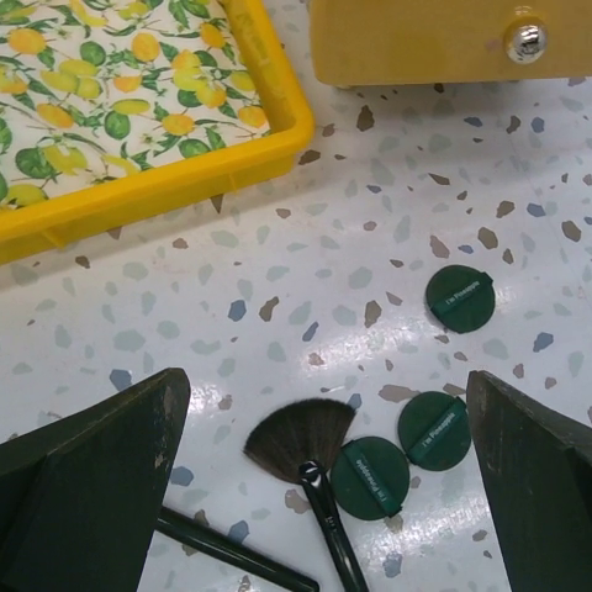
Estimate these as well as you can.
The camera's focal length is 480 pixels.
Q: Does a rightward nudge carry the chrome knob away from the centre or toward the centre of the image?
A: away from the centre
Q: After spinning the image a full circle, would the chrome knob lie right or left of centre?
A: right
